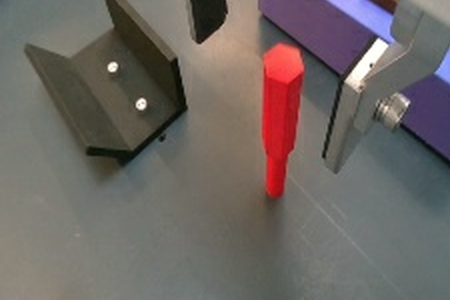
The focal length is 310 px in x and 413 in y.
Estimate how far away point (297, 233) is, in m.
0.230
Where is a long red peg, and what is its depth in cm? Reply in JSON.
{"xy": [283, 67], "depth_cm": 16.5}
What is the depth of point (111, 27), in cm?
33.9
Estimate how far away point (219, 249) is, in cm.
22.6
